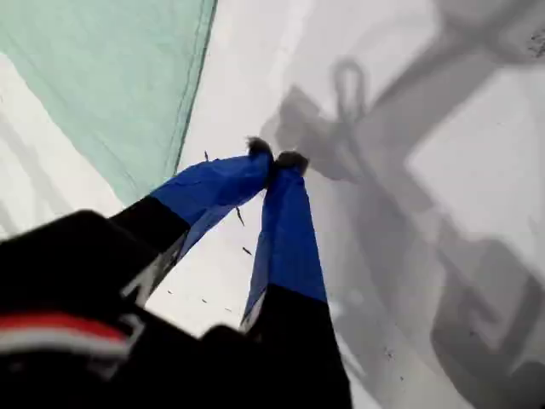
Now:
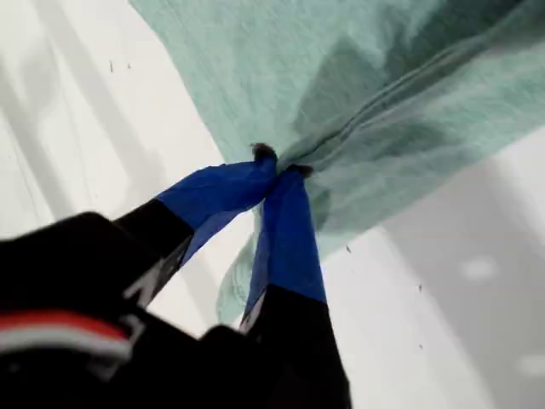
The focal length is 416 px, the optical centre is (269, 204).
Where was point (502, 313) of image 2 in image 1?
[156, 75]
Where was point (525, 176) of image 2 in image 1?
out of view
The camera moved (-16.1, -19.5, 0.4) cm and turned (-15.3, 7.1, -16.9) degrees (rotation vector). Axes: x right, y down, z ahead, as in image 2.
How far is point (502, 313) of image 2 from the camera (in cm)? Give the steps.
In image 1: (156, 75)
Lens distortion: small
With the camera's turn undone = (156, 75) rotated by (15.3, -7.1, 16.9) degrees = (147, -112)
Parallax in y = -112 − 313 = -425 px
Pixels from centre = -112 − 204 = -316 px
Depth = (focal length × move down − pixels from centre × move ahead) / parallax = (416 × (-19.5) − (-316) × 0.4) / (-425) = (-8112 − (-126.4)) / (-425) = -7985.6 / (-425) = 18.8 cm
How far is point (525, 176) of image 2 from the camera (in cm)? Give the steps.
In image 1: out of view, so can't triangulate
Depth ≈ 17.1 cm
